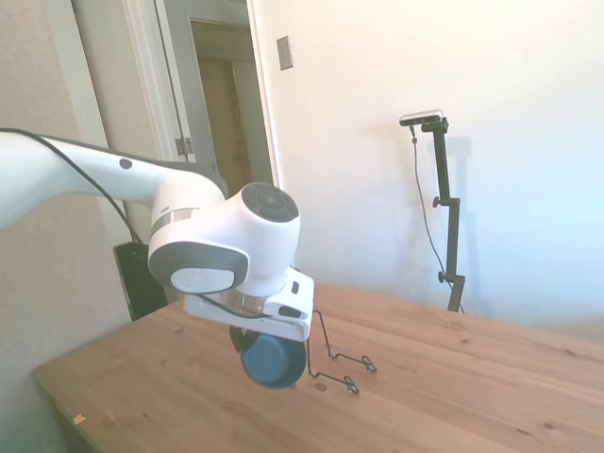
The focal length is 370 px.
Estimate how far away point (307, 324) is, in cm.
53.1
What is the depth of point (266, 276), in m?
0.453
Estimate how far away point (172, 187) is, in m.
0.451
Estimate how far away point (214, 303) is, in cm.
54.7
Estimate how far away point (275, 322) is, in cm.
55.1
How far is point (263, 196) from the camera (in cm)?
41.4
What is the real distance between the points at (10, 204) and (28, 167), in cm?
3.8
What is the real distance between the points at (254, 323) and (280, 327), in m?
0.041
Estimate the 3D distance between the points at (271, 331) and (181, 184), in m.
0.262
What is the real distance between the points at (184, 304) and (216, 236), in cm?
20.5
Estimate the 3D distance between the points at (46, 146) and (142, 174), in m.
0.101
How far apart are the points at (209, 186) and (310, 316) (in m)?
0.232
